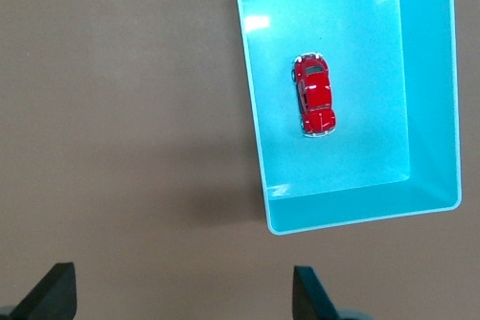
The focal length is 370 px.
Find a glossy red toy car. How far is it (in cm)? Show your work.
Pixel: (310, 71)
Edges: (307, 54), (319, 136)
Span in pixels = sqrt((319 - 307)^2 + (136 - 54)^2) = 83 px
Physical span: about 11.2 cm
Distance = focal length * physical span / span in pixels = 370 * 11.2 / 83 = 49.9 cm
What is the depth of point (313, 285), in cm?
12.9
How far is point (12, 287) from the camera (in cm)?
57.8
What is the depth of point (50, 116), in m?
0.53
